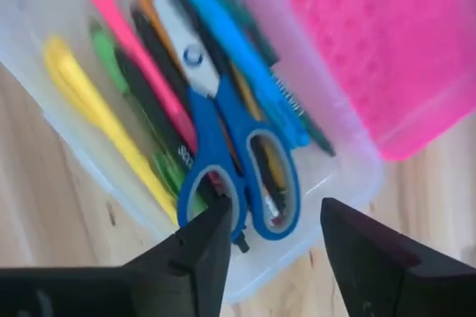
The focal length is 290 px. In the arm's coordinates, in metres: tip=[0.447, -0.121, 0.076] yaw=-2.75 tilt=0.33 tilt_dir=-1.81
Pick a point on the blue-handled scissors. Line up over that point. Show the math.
Blue-handled scissors: at (231, 158)
Where the gripper would land: (248, 183)
Gap right in the picture ≈ -0.010 m
Gap up in the picture ≈ 0.014 m
Picture right, in the arm's axes = (cos(yaw), sin(yaw)) = (cos(-2.75), sin(-2.75)) = (-0.924, -0.382)
Picture up, in the arm's axes = (-sin(yaw), cos(yaw)) = (0.382, -0.924)
Move = gap right × picture right + gap up × picture up = -0.010 × (-0.924, -0.382) + 0.014 × (0.382, -0.924) = (0.015, -0.009) m
Goal = tip + move = (0.447, -0.121) + (0.015, -0.009) = (0.462, -0.130) m
Distance to move = √(0.015² + (-0.009)²) = 0.017 m
Lined up before moving (within 0.02 m)? 0.017 < 0.02, so yes
